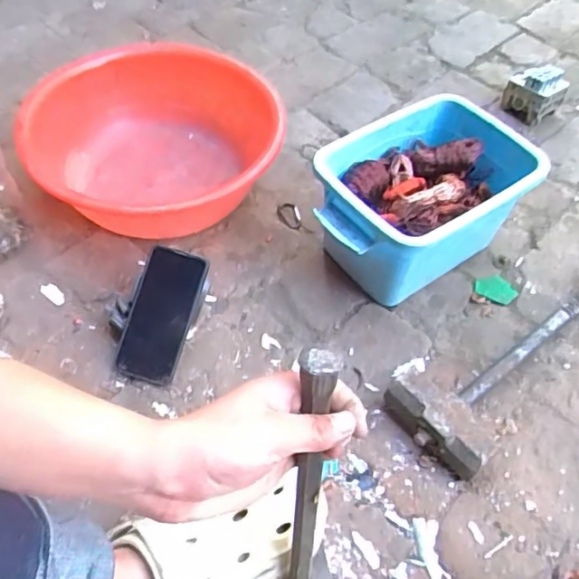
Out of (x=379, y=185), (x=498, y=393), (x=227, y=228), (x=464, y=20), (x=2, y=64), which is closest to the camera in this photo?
(x=498, y=393)

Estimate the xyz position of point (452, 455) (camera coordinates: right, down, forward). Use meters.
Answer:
(0.170, 0.173, 0.585)

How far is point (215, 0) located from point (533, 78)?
690 mm

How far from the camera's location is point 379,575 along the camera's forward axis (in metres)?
0.544

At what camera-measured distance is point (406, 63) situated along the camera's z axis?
1.083m

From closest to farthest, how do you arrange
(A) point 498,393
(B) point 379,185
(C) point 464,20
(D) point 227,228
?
(A) point 498,393 < (B) point 379,185 < (D) point 227,228 < (C) point 464,20

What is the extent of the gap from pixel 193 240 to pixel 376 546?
0.483 m

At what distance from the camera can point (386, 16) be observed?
46.90 inches

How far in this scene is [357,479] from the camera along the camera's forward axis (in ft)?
1.985

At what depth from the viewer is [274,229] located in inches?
32.46

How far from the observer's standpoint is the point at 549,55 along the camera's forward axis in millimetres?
1096

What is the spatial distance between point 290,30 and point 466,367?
82.8cm

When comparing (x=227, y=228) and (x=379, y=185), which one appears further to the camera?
(x=227, y=228)

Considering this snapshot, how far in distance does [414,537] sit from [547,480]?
0.534 feet

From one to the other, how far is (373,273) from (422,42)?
2.137 feet

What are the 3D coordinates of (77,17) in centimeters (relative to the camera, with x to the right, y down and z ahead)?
(-43.7, -56.0, 115.4)

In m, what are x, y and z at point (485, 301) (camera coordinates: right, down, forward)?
(0.262, 0.016, 0.749)

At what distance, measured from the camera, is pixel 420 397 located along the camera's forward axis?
612 millimetres

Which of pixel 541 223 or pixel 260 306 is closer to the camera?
pixel 260 306

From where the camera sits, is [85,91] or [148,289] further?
[85,91]

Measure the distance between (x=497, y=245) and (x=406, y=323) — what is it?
0.641 feet

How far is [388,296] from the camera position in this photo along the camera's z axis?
2.397 ft

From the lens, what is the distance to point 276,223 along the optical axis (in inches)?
33.09
